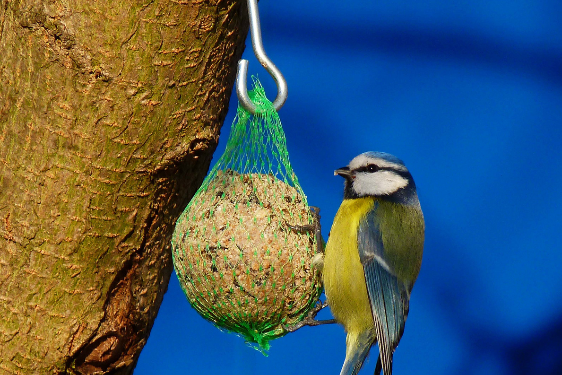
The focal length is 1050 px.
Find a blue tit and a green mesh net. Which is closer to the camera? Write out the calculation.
Blue tit: pixel (371, 269), depth ≈ 42.6 cm
Green mesh net: pixel (248, 233), depth ≈ 38.1 cm
Compare the depths: 38.1 < 42.6
Answer: green mesh net
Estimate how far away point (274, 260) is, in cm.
38.1
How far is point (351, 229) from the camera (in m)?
0.43
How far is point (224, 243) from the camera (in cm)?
37.9
